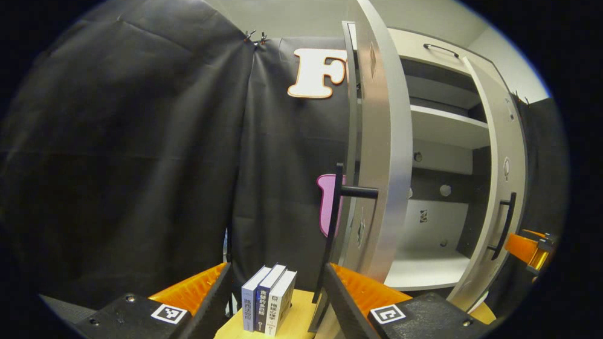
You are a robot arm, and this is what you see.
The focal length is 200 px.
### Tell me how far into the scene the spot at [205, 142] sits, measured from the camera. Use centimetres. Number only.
51.1

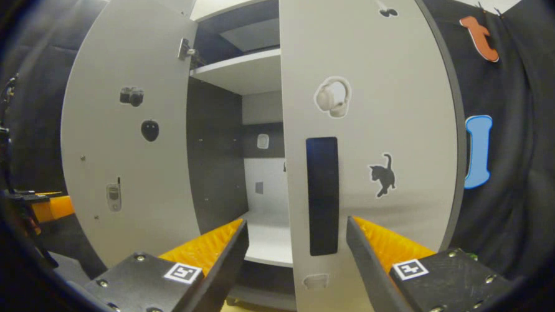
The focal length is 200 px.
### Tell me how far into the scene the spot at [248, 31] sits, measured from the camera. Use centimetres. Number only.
46.8

